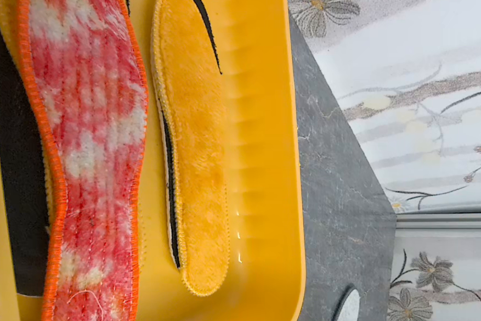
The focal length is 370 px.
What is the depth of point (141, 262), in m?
0.252
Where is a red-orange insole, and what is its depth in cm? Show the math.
Pixel: (80, 54)
Opposite edges: (45, 153), (143, 146)
Size in pixels = √((143 - 45)² + (153 - 146)²) = 98 px
Physical size ≈ 5.5 cm
Depth = focal length · physical size / size in pixels = 370 · 5.5 / 98 = 20.8 cm
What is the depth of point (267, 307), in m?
0.342
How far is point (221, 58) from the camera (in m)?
0.349
